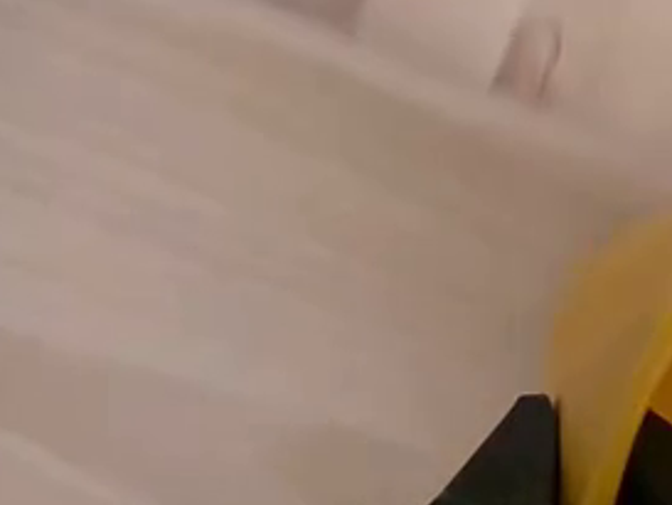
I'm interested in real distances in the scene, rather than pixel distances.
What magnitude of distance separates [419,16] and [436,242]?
75 mm

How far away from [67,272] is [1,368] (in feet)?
0.09

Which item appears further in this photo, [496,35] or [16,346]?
[496,35]

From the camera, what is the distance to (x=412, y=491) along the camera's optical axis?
209 millimetres

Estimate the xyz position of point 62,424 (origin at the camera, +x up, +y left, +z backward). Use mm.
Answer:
(-42, 65, -211)

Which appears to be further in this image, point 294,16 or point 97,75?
point 294,16

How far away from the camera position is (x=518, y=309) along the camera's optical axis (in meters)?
0.20

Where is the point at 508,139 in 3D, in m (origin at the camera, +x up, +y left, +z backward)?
(0.028, -0.042, -0.195)

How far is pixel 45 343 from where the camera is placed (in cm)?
20.8

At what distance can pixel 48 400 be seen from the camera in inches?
8.28

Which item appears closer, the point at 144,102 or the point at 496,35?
the point at 144,102

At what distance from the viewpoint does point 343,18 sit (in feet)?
0.78

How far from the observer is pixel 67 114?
0.20 meters

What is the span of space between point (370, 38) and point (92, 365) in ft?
0.38

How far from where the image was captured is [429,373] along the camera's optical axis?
204 mm

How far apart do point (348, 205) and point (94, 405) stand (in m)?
0.08

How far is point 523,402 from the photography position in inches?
3.96

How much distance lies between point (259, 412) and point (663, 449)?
139mm

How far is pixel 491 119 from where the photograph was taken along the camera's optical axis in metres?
0.20

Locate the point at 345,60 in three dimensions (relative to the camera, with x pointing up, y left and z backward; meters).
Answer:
(0.045, -0.003, -0.195)

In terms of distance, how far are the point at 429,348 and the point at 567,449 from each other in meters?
0.12
